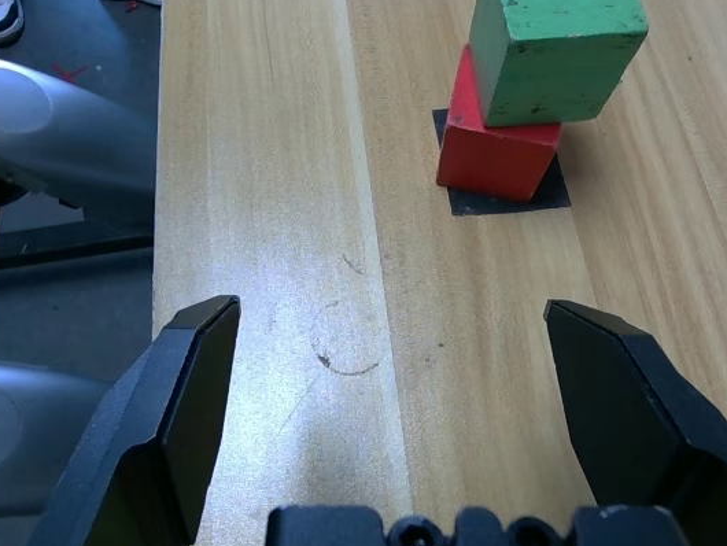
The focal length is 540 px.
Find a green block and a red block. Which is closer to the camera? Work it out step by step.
Green block: at (557, 26), depth ≈ 16.2 cm
Red block: at (502, 161), depth ≈ 20.8 cm
Compare the depths: 16.2 < 20.8
Closer: green block
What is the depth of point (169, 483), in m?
0.084
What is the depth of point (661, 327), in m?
0.203
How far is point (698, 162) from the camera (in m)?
0.229
